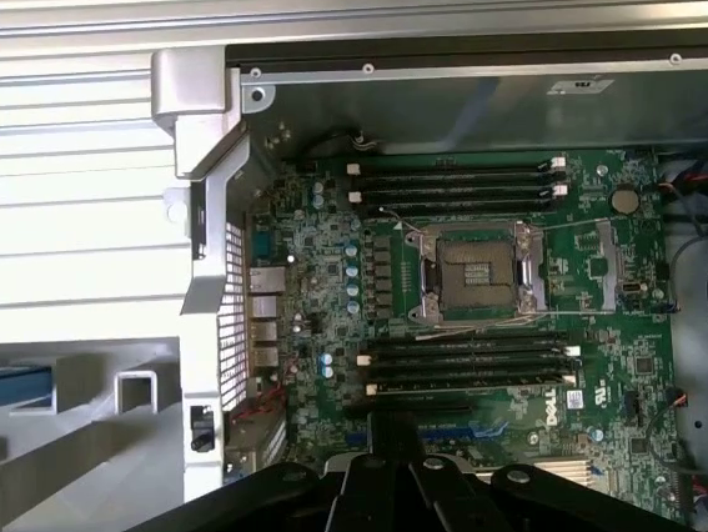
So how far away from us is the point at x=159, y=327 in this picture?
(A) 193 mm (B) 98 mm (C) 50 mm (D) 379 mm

(D)

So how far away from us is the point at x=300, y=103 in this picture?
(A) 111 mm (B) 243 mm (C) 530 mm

(B)

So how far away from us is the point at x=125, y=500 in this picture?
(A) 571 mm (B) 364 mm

(B)

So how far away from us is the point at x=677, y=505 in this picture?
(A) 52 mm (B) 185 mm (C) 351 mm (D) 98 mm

(C)

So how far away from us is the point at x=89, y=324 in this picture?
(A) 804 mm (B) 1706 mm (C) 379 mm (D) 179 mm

(C)

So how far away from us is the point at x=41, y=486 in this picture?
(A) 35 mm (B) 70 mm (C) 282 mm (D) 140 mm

(C)

